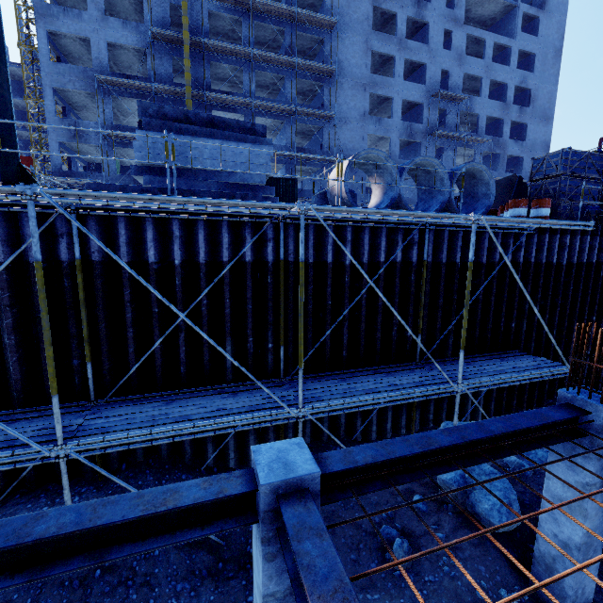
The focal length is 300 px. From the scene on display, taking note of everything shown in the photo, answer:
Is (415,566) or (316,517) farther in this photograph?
(415,566)

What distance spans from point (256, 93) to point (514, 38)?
105ft

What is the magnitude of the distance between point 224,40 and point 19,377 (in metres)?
37.3

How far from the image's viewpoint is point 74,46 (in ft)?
84.4

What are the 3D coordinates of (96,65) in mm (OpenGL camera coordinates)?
(-16525, 19032, -24312)

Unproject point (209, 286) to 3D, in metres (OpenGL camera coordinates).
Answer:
(-2.01, 0.32, -6.61)

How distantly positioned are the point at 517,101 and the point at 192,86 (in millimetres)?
41336

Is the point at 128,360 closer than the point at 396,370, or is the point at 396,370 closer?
the point at 128,360

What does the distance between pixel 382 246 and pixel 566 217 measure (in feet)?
27.1

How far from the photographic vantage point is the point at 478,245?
29.5ft

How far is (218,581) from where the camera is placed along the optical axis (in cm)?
538

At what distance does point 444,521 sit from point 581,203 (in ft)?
36.3

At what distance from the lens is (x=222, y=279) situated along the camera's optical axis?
6770 mm

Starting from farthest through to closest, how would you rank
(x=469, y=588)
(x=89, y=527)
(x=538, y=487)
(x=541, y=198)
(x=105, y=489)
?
(x=541, y=198)
(x=538, y=487)
(x=105, y=489)
(x=469, y=588)
(x=89, y=527)

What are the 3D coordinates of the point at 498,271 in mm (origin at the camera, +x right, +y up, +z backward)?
(6163, 927, -9414)

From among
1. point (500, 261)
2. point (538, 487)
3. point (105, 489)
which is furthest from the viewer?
point (500, 261)

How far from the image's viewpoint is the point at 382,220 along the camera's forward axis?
760 centimetres

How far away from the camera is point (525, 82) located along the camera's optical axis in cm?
3750

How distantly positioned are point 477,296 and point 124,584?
1042 cm

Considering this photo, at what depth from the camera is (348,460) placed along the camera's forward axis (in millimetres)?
3400

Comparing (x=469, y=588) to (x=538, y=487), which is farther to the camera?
(x=538, y=487)

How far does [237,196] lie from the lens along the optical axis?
7.89 m

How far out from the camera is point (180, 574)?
17.4 feet
